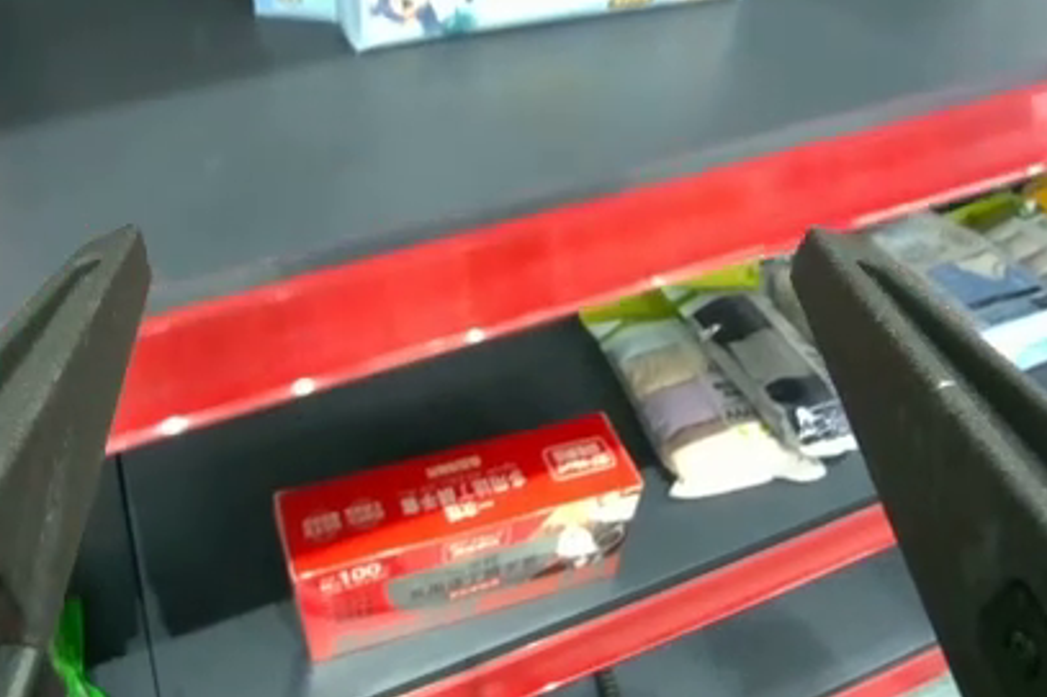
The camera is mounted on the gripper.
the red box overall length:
9.2 inches
